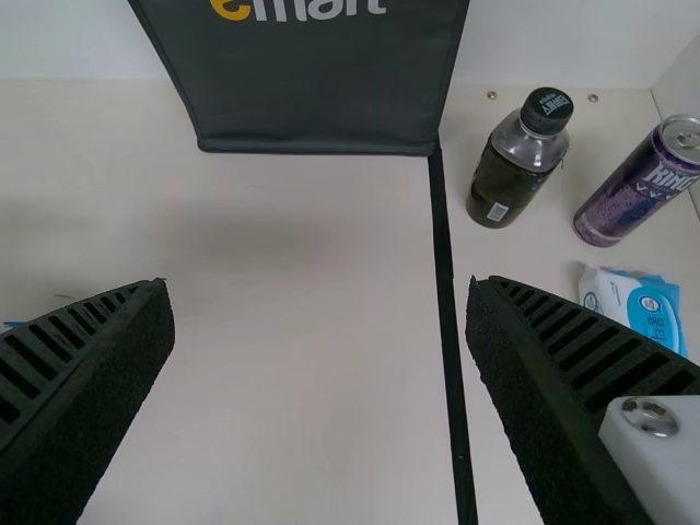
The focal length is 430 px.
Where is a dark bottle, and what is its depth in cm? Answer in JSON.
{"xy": [520, 164], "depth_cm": 39.9}
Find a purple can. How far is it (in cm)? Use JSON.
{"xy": [640, 186], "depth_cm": 39.8}
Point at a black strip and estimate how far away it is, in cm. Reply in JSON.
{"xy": [447, 296], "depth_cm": 46.5}
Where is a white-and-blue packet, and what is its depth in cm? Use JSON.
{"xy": [634, 307], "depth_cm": 40.3}
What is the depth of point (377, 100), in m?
0.474
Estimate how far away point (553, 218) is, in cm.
50.8
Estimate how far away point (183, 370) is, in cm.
43.2
